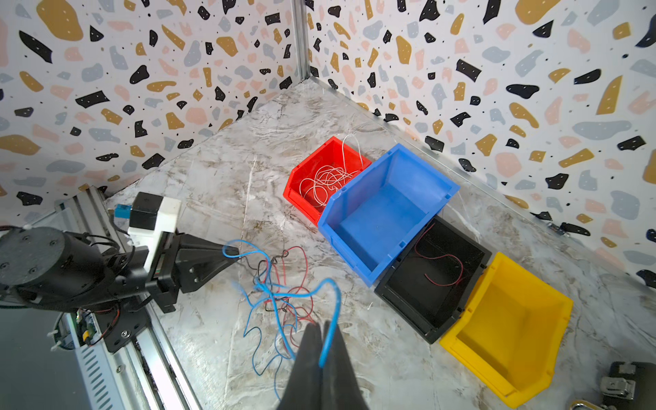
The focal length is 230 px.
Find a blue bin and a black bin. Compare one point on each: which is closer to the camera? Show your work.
Blue bin: at (379, 211), depth: about 54.6 cm
Black bin: at (429, 305), depth: about 44.0 cm
Comparison: 44.0 < 54.6
Closer: black bin
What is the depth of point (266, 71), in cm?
77.1
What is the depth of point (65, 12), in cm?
42.4
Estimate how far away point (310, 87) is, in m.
0.804
